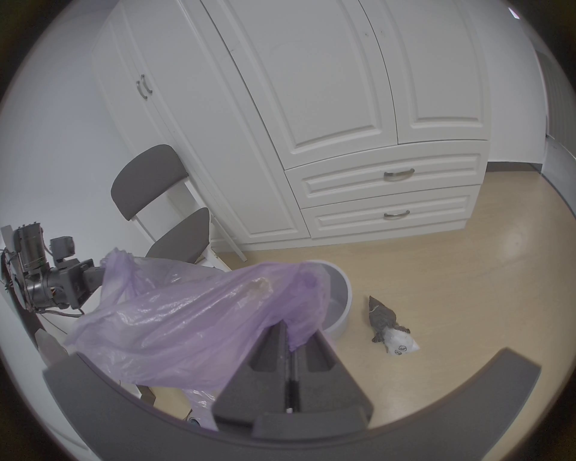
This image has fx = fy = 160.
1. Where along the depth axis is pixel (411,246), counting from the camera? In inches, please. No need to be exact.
Roughly 24 in.
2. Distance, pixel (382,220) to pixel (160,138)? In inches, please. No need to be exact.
The distance is about 42 in.
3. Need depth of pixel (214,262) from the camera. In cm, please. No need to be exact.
45 cm from the camera.
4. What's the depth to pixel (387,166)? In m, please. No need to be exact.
0.44 m, roughly.
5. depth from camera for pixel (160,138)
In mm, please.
It's roughly 521 mm from the lens.
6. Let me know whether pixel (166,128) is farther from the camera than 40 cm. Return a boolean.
True
